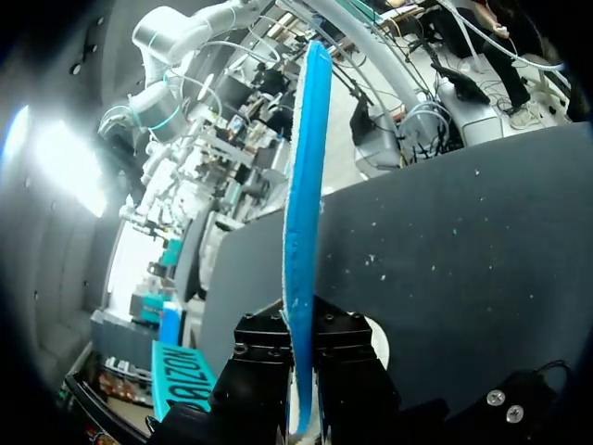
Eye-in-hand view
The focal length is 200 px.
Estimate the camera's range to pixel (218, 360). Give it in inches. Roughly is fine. That's 14 in.
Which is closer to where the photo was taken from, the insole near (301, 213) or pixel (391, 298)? The insole near (301, 213) is nearer the lens.
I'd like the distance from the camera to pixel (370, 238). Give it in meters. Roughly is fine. Close to 0.20 m.
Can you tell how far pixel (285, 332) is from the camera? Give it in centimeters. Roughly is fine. Roughly 7 cm.
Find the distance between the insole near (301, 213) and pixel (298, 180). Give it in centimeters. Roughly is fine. About 1 cm.
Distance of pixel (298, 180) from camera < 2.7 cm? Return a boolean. False
